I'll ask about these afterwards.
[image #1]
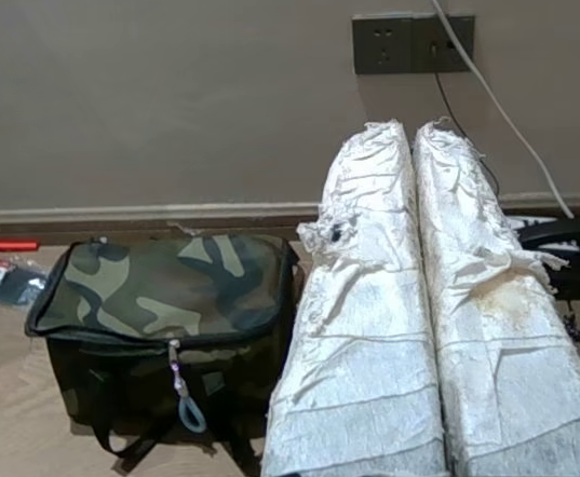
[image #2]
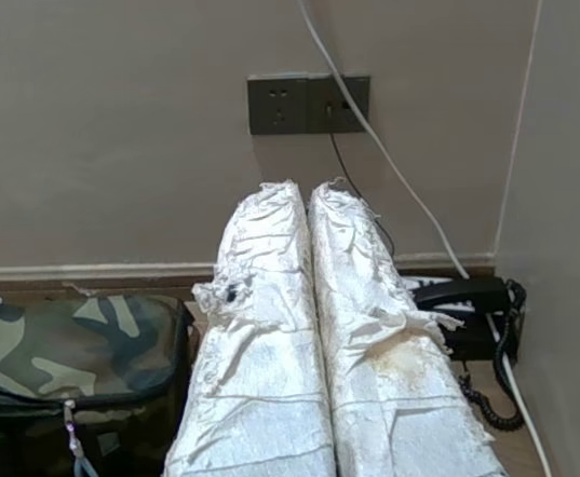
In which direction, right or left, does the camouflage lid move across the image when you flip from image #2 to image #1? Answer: Right.
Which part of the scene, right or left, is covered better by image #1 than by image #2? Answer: Left.
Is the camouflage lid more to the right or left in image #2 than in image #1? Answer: Left.
